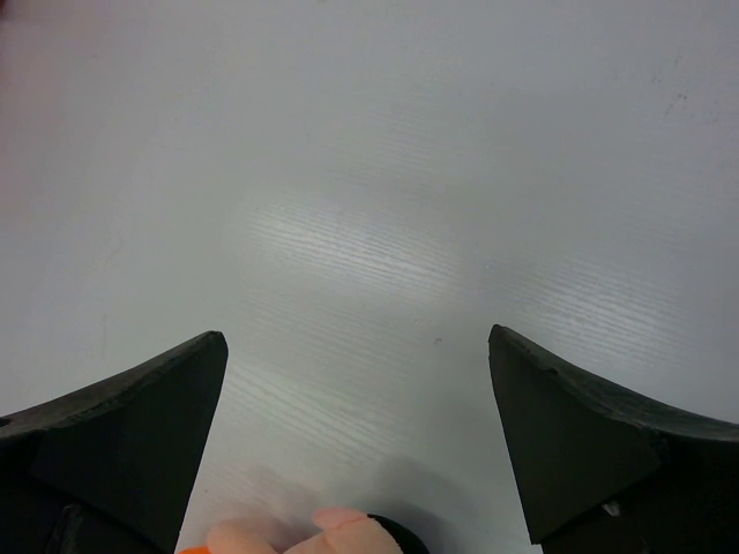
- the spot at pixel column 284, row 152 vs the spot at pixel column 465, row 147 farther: spot at pixel column 284, row 152
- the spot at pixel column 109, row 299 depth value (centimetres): 38.1
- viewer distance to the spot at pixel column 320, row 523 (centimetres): 24.4
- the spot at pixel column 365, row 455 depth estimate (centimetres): 29.3
